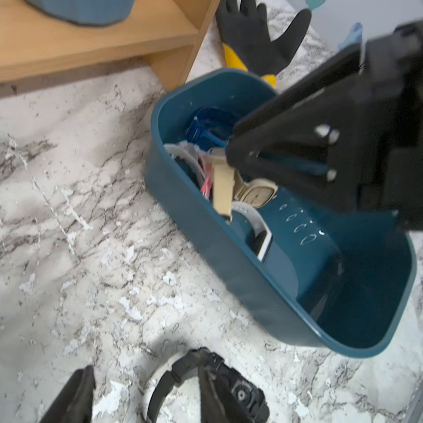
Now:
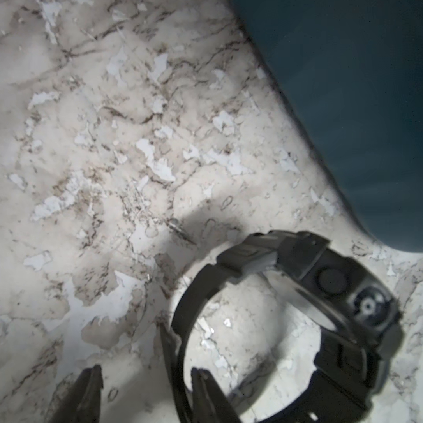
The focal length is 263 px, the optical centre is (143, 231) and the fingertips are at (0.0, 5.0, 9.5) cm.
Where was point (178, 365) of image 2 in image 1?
out of view
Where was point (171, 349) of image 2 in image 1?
out of view
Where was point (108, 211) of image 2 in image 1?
[104, 343]
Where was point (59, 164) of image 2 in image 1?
[77, 320]
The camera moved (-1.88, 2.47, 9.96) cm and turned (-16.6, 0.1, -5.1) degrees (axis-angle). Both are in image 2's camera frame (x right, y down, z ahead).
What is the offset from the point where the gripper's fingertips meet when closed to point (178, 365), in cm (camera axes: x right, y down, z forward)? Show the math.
In image 1: out of view, so can't triangulate
Depth ≈ 9.9 cm
Right of the camera ≈ 1.3 cm
Down from the camera ≈ 4.7 cm
From the fingertips = (right, down, depth) − fingertips = (1.3, 4.7, 9.9) − (0.0, 5.0, 9.5) = (1.3, -0.3, 0.4) cm
Between the fingers? yes
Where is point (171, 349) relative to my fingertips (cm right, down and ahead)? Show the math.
In image 1: out of view, so can't triangulate
Depth ≈ 10.2 cm
Right of the camera ≈ 1.1 cm
Down from the camera ≈ 4.3 cm
From the fingertips = (right, down, depth) − fingertips = (1.1, 4.3, 10.2) − (0.0, 5.0, 9.5) = (1.1, -0.7, 0.7) cm
Between the fingers? maybe
